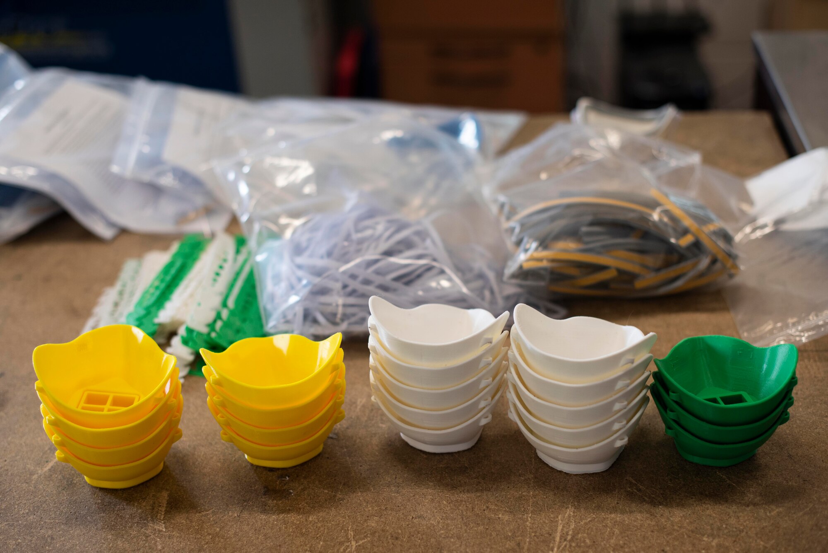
The distance from the green plastic strip at 166,283 to the clear plastic zip bag at 366,225 is 0.133 meters.
The estimated depth of the green plastic strip at 166,283 from the camera is 0.642 meters.
The distance from the camera to the spot at 399,243 is 0.622 meters.
The 3D distance between the spot at 14,321 and the spot at 399,243 comes to 0.252 meters.
The distance between the lens and the clear plastic zip bag at 366,225 is 0.631 meters.
The image puts the spot at 355,359 at a depth of 0.591 meters.
The z-distance from the camera to the spot at 379,233 is 0.625 meters.
The camera is separated from the spot at 14,321 by 0.646 meters.
